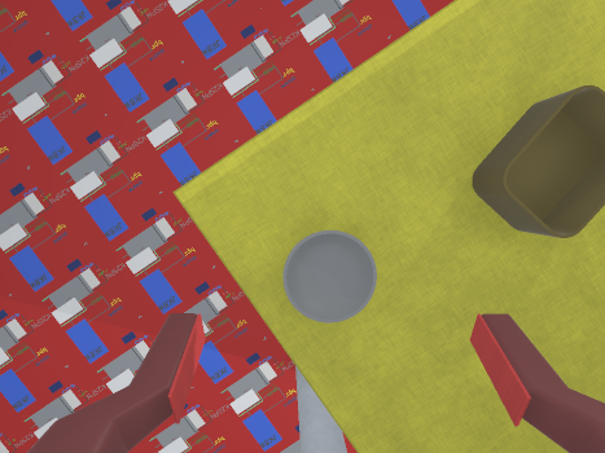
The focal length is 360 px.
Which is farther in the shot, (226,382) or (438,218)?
(226,382)

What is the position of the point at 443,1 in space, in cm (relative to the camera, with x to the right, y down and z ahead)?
(40.5, -64.5, 103.3)

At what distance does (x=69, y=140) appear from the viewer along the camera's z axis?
3.336ft

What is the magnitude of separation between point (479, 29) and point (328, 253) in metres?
0.235

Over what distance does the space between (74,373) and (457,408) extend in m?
1.140

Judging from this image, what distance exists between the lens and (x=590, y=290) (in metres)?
0.341

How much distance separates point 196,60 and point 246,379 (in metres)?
0.954

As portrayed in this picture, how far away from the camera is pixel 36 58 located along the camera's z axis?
3.254 feet

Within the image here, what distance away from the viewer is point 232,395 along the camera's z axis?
1.111 meters

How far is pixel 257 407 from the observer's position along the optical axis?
1.118 metres

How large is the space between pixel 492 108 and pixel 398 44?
0.101 m

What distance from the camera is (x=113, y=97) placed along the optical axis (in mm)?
1012

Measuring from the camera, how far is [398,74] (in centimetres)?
31.4

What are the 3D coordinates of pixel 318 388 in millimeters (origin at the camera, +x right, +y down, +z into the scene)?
(14, 150, 337)

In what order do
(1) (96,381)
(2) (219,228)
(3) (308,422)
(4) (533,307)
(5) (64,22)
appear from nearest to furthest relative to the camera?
(2) (219,228) < (4) (533,307) < (3) (308,422) < (5) (64,22) < (1) (96,381)

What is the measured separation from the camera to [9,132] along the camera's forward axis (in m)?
1.007

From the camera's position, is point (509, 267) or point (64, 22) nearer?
point (509, 267)

